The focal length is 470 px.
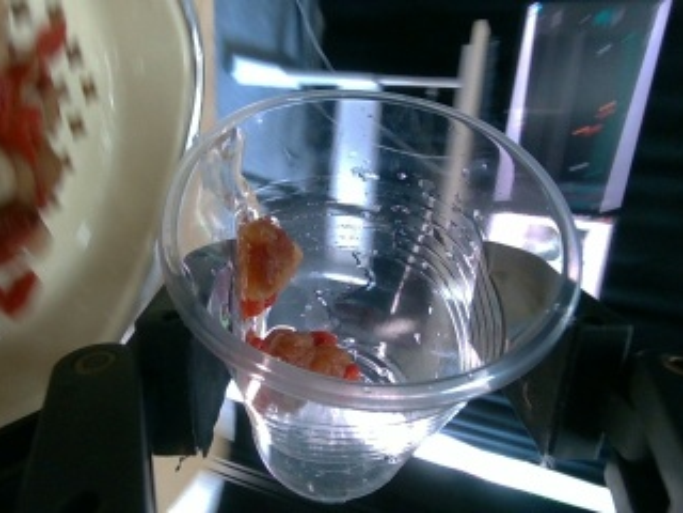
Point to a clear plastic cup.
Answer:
(372, 289)

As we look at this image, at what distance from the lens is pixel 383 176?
129 mm

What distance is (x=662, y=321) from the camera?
220.5 cm

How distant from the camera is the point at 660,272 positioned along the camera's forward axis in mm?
2125

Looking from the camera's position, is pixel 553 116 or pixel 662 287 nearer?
pixel 553 116

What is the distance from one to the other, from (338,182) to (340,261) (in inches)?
1.06

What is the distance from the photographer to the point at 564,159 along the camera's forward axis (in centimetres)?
162.9

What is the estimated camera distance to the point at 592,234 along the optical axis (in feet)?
5.575

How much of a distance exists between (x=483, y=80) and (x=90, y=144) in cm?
139.8

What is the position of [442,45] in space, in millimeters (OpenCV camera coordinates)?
(390, -817, 1825)

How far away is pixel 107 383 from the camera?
6.1cm

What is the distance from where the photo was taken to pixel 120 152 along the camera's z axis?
0.494 feet

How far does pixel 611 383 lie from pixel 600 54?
1.747 meters

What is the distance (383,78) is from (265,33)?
0.439 m

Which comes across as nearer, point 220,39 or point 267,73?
point 220,39

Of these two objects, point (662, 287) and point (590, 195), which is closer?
point (590, 195)

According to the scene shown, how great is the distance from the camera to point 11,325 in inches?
4.91

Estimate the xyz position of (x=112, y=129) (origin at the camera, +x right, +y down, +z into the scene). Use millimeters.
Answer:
(-76, -42, 149)
